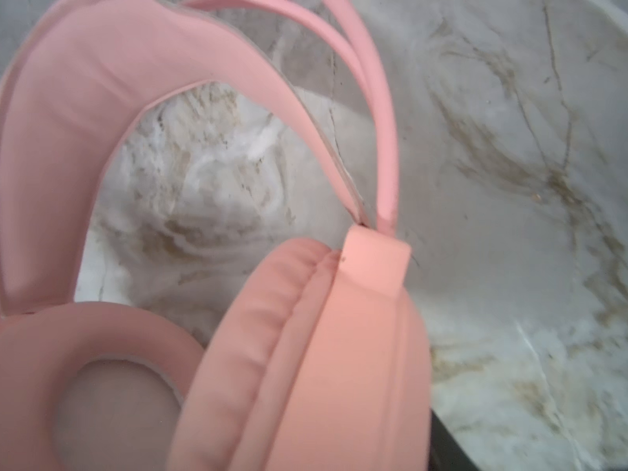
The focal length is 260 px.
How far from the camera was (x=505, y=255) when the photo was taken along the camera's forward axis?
14.9cm

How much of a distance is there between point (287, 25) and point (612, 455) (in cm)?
29.7

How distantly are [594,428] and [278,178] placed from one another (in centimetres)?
22.3

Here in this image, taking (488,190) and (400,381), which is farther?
(488,190)

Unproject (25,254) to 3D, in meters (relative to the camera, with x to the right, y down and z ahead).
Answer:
(-0.136, 0.008, 0.129)

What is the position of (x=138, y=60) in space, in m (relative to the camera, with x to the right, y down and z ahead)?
(-0.085, -0.080, 0.130)

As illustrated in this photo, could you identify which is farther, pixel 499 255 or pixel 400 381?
pixel 499 255

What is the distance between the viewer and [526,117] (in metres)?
0.149

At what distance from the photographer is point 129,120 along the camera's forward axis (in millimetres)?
156

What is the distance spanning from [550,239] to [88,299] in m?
0.274

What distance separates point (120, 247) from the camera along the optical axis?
16.3cm

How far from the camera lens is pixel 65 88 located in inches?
4.95

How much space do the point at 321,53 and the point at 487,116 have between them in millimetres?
104

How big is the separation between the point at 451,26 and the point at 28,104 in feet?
0.720

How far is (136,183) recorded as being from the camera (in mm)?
163

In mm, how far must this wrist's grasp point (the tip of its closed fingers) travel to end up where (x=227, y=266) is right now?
89

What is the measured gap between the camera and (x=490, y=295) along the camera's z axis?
149 mm

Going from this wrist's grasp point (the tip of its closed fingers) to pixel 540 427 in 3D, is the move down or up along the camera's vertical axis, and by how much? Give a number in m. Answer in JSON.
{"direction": "down", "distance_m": 0.052}

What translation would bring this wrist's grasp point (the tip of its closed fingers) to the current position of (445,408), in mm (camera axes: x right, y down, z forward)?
(73, 43, 55)

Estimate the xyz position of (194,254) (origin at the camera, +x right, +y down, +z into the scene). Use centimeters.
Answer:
(-7.1, 1.1, 16.0)

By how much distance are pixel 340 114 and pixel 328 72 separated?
0.025 metres

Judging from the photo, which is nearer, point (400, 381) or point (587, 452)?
point (400, 381)

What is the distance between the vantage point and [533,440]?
146 millimetres

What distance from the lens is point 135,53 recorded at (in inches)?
4.98

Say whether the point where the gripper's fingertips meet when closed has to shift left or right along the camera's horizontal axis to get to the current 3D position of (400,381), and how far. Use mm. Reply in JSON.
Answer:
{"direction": "right", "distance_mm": 18}
